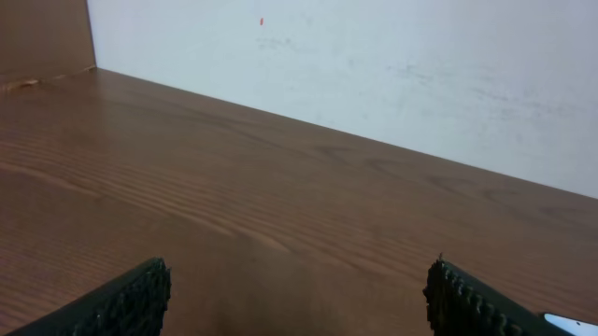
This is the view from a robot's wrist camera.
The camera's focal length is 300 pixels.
[request] Does the spot at pixel x=424, y=149 appear deeper in the image than the spot at pixel x=227, y=134?
A: No
B: Yes
[reply] B
[request] How far off is the spot at pixel x=261, y=225 from whoever took this picture?
A: 0.655 m
B: 0.350 m
[reply] B
[request] Is the spot at pixel x=110, y=287 out past 0.03 m from the camera?
A: Yes
B: No
[reply] A
[request] depth of the spot at pixel x=152, y=205
A: 0.679 m
B: 0.343 m
[reply] B
